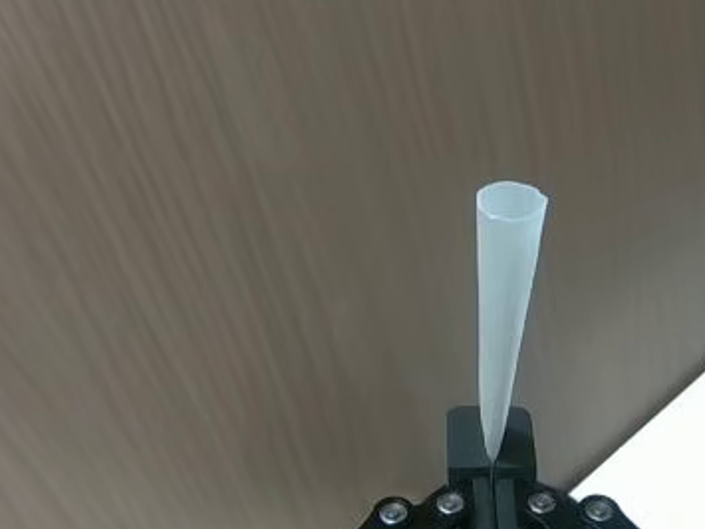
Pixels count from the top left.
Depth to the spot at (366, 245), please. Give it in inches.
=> 13.4
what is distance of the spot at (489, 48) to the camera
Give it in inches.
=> 13.7
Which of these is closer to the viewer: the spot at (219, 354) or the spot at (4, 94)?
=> spot at (4, 94)
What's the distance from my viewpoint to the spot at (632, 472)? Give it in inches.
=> 18.1
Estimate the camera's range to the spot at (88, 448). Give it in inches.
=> 11.8
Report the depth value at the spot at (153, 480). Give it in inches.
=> 12.5
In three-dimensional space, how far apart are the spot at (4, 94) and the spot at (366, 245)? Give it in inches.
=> 5.9
